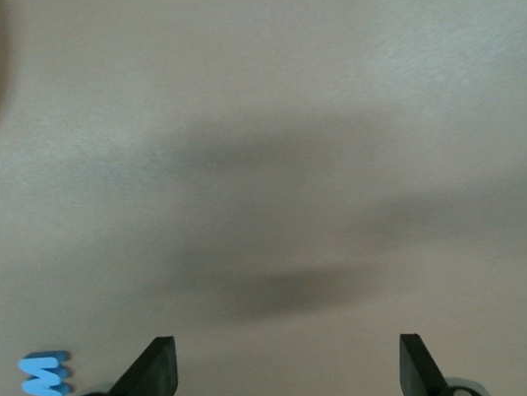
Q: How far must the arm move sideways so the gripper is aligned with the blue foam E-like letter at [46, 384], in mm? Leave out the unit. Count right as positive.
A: -192
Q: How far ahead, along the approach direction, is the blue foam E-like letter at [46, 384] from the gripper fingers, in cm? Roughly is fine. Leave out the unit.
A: 12
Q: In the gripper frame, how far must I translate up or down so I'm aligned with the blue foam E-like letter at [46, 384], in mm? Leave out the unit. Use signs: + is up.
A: -94
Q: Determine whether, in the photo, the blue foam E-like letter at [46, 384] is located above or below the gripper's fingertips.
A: below
